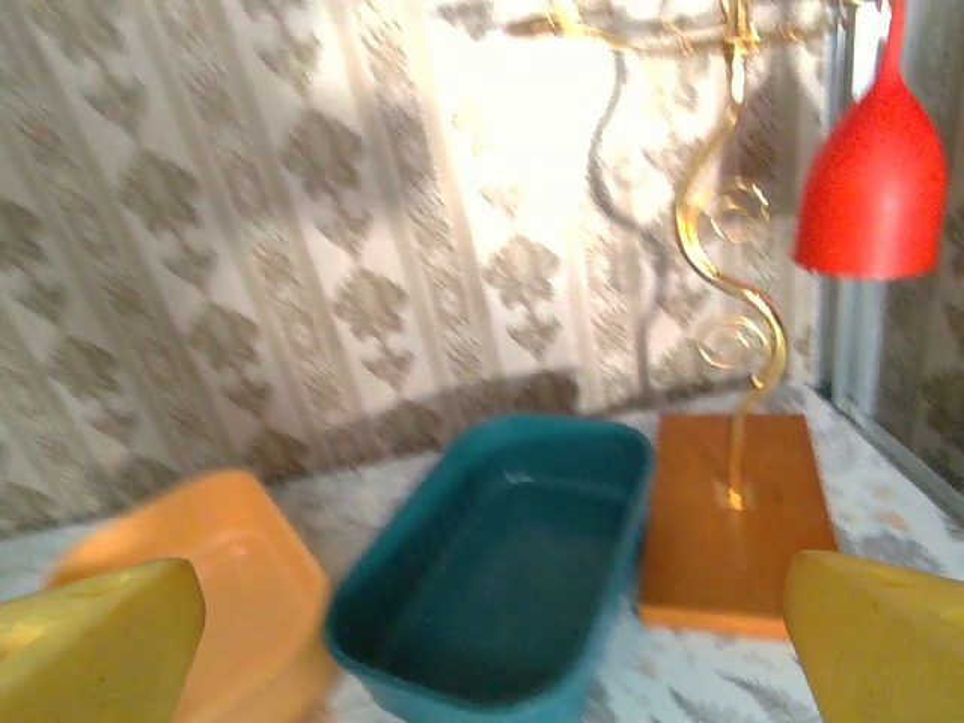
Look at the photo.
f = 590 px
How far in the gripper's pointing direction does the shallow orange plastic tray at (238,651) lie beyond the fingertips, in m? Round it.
0.22 m

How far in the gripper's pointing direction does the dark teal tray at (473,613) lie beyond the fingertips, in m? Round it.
0.22 m

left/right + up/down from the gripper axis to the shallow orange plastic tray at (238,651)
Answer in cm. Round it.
left: 18 cm, down: 29 cm

